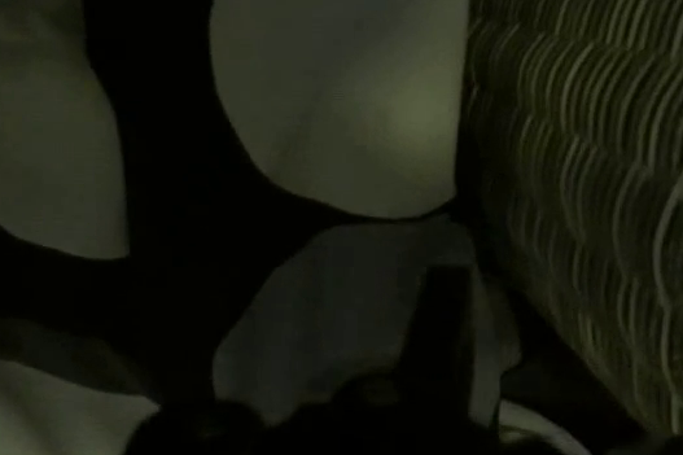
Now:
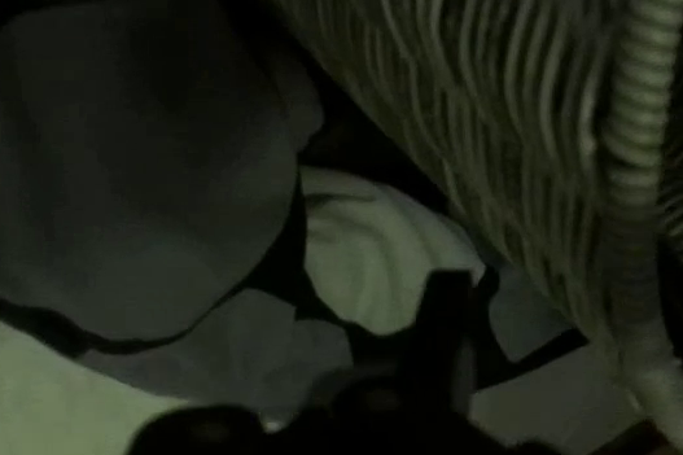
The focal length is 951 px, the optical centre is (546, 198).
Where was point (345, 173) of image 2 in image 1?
[531, 408]
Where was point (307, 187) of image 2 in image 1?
[502, 415]
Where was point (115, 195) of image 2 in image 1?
hidden
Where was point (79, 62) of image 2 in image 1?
[369, 273]
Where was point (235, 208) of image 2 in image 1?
hidden
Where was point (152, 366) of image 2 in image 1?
out of view
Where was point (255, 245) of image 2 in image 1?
out of view
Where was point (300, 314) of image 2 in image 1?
out of view
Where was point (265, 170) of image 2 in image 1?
[475, 391]
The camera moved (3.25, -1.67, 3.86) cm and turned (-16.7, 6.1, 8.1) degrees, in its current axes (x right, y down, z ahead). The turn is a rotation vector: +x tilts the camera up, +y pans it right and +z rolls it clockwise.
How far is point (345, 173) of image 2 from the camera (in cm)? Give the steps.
In image 1: (531, 408)
Lens distortion: small
Without the rotation = (531, 408) rotated by (16.7, -6.1, -8.1) degrees = (440, 136)
Shift in x = 440 - 345 = 95 px
Pixels from centre = 440 - 546 = -106 px
Depth = (focal length * move right - pixels from centre * move ahead) / shift = (951 * 3.25 - (-106) * 3.86) / 95 = (3090.75 - (-409.16)) / 95 = 3499.91 / 95 = 36.8 cm
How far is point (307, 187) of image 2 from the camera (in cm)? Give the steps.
In image 1: (502, 415)
Lens distortion: small
Without the rotation = (502, 415) rotated by (16.7, -6.1, -8.1) degrees = (413, 147)
Shift in x = 413 - 307 = 106 px
Pixels from centre = 413 - 546 = -133 px
Depth = (focal length * move right - pixels from centre * move ahead) / shift = (951 * 3.25 - (-133) * 3.86) / 106 = (3090.75 - (-513.38)) / 106 = 3604.13 / 106 = 34.0 cm
